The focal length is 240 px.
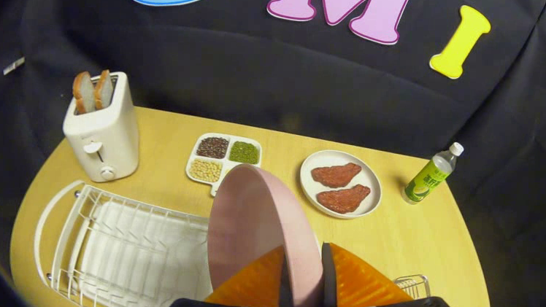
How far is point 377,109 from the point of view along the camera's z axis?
2.230 feet

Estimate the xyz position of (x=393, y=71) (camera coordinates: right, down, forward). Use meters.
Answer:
(0.330, -0.269, 0.577)

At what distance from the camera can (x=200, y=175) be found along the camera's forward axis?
0.46 m

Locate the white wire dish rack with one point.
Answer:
[124, 258]

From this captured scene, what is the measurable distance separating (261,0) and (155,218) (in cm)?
55.0

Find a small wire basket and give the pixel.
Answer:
(412, 285)

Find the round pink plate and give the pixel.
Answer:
(255, 229)

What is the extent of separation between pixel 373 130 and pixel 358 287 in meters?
0.74

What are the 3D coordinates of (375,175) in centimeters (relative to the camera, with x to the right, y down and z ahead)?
(24.3, 6.1, 53.2)

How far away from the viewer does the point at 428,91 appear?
62.8cm

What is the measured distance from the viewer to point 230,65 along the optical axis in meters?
0.56

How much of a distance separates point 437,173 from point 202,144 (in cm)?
53.6

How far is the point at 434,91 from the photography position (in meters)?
0.63

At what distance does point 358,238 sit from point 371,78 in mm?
482

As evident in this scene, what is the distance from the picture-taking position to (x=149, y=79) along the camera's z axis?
1.855 ft

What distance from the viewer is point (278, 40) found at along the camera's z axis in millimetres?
513

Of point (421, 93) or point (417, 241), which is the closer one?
point (417, 241)

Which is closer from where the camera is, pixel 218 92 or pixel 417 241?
pixel 417 241

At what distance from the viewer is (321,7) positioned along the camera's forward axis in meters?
0.45

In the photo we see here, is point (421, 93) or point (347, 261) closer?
point (347, 261)
